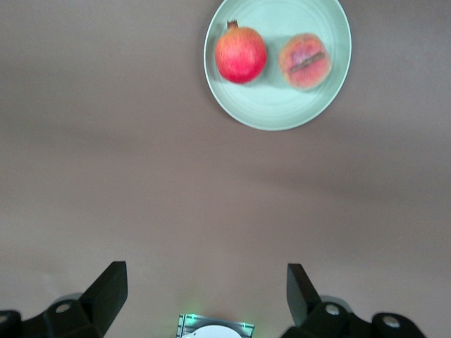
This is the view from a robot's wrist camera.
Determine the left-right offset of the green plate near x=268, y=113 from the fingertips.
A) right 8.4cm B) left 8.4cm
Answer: A
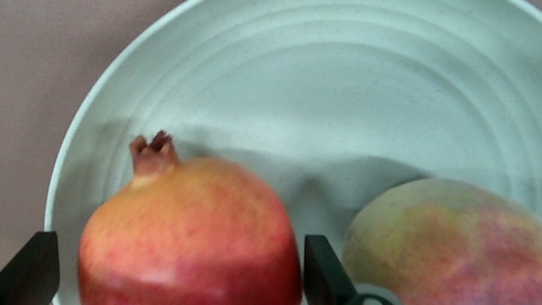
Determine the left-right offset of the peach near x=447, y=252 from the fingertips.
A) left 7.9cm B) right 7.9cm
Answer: B
